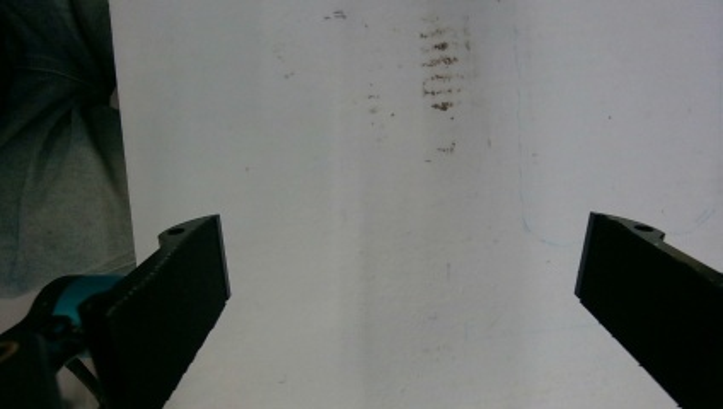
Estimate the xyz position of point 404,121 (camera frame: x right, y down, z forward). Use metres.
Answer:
(0.034, -0.063, 0.287)

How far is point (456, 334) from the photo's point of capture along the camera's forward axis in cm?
30.4

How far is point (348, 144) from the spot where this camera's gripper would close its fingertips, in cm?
18.1

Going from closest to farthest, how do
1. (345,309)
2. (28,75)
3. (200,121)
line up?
(200,121) < (345,309) < (28,75)

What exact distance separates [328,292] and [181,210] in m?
0.13

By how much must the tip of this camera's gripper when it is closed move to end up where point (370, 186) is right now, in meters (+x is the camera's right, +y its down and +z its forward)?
(-0.001, -0.020, 0.176)

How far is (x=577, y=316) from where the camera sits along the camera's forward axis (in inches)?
12.27

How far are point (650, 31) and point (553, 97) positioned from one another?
0.322 ft

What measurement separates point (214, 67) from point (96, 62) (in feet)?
0.70

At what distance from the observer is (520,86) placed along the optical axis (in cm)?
29.3

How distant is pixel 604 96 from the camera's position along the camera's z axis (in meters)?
0.30

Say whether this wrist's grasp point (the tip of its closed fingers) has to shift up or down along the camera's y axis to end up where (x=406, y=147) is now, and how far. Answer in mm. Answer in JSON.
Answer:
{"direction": "up", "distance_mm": 50}

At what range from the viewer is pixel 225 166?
278 millimetres

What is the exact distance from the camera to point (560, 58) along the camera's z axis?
0.965ft

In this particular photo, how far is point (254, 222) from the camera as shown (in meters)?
0.28

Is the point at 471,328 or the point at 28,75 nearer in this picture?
the point at 471,328

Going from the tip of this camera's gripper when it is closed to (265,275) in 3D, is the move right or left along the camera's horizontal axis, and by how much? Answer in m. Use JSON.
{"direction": "left", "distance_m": 0.083}

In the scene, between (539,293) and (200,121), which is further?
(539,293)

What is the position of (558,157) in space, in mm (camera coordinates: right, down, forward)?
(160, -38, 300)

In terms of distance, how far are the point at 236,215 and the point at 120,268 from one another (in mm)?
160

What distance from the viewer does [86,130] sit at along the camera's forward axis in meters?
0.35

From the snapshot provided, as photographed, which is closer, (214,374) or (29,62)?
(214,374)

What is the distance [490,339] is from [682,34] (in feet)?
0.97

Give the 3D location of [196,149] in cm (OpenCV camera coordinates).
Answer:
(-12.2, -4.1, 27.5)

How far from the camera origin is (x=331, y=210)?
287mm

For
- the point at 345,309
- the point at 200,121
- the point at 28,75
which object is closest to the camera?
the point at 200,121

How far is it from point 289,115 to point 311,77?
3.3 cm
